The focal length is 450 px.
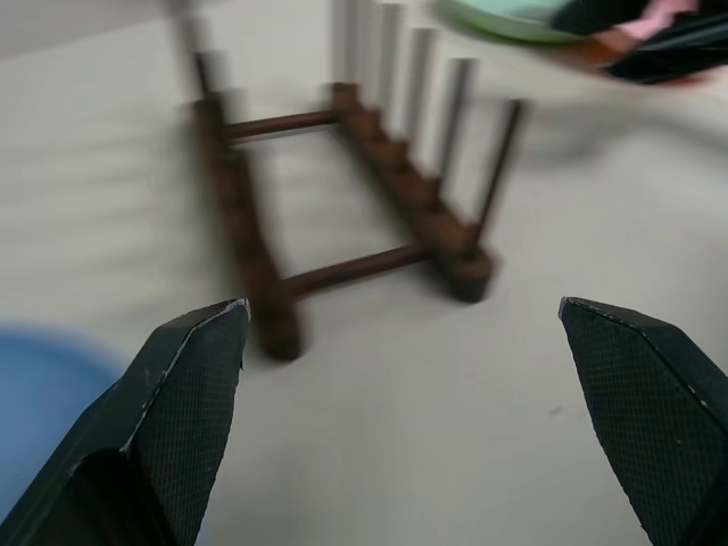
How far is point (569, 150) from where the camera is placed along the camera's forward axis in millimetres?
317

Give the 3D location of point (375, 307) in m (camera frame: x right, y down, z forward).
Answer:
(0.006, 0.017, 0.210)

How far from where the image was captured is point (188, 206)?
0.254 metres

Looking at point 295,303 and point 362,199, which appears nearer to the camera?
point 295,303

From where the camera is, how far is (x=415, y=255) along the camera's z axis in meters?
0.225

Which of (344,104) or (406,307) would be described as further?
(344,104)

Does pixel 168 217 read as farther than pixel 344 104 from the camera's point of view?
No

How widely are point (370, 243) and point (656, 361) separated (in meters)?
0.178

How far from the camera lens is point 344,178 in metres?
0.280

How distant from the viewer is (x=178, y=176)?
0.274 metres

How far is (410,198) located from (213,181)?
0.106m

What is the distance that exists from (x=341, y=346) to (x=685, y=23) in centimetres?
23.1

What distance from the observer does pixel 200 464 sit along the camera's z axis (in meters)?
0.074

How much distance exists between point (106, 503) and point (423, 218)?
0.634ft

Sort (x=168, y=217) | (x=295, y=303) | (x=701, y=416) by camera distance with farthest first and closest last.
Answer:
(x=168, y=217), (x=295, y=303), (x=701, y=416)

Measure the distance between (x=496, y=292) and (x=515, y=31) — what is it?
0.335m

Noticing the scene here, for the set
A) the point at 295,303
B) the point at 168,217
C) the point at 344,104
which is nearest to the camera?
the point at 295,303

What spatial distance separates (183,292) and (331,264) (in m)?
0.071

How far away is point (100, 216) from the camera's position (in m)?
0.243

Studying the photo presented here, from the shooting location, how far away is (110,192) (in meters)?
0.259

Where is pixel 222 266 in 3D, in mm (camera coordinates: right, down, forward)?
(-69, -3, 222)

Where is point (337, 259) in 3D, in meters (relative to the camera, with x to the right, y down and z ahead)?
(-0.013, -0.006, 0.230)

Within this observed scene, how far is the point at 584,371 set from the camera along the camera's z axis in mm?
94
